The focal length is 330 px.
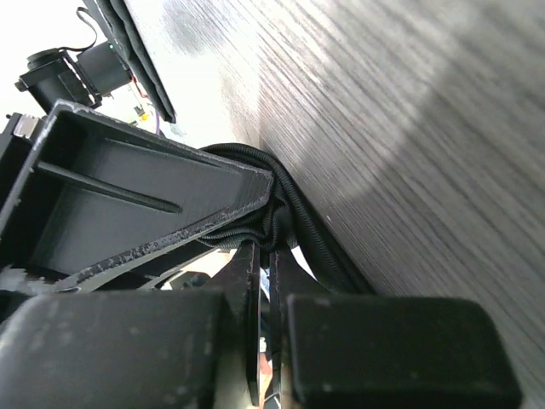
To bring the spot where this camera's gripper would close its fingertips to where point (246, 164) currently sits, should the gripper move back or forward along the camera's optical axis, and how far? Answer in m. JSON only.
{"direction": "back", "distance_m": 0.020}

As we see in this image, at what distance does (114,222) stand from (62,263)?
2.2 centimetres

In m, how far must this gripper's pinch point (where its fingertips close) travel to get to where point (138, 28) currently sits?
0.217

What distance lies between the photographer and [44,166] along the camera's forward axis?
0.112 meters

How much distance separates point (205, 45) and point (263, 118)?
0.133 ft

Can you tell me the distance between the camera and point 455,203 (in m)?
0.053

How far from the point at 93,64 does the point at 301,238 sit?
47.2 cm

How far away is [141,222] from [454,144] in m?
0.107

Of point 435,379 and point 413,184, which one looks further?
point 413,184

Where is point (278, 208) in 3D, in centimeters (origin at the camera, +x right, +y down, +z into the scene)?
(0.2, 0.2, 12.6)

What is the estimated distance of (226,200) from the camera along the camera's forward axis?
124 mm

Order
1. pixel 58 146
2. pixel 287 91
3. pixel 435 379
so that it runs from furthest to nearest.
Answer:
pixel 58 146 → pixel 287 91 → pixel 435 379

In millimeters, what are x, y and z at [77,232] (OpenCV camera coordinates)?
(-72, 10, 121)

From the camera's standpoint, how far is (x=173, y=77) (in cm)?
24.1

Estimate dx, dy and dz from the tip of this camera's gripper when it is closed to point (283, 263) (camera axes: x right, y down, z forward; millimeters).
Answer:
(6, 1, -41)

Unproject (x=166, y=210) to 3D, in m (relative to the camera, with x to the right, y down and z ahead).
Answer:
(-0.040, 0.002, 0.123)

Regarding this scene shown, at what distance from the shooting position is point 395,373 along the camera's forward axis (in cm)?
3.0

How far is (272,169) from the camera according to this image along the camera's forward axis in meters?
0.125

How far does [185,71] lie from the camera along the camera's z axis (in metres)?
0.189

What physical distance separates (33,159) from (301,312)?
0.112 meters

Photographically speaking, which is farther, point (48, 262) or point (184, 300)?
point (48, 262)

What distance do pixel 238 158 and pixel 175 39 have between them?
0.079m

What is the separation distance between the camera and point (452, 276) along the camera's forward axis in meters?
0.065

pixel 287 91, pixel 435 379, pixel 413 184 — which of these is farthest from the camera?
pixel 287 91

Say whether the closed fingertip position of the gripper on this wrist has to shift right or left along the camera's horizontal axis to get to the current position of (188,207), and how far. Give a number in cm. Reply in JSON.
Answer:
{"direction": "left", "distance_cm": 2.9}

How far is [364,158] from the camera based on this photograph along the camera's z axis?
0.070m

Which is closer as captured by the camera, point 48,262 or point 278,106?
point 278,106
